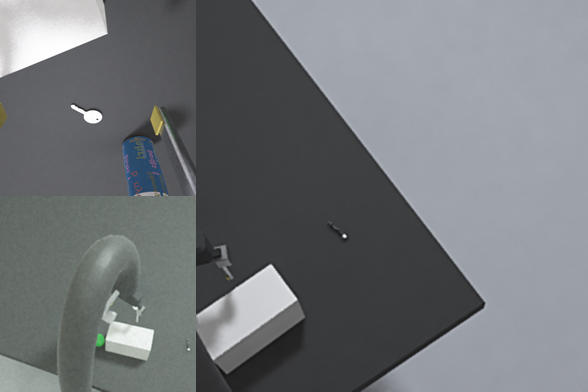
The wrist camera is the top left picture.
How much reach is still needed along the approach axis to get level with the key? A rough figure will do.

About 9 centimeters along the axis.

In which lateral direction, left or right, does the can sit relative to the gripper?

The answer is right.

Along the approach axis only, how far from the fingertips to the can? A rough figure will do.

4 centimeters ahead.

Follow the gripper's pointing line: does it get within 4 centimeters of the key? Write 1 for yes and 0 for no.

0

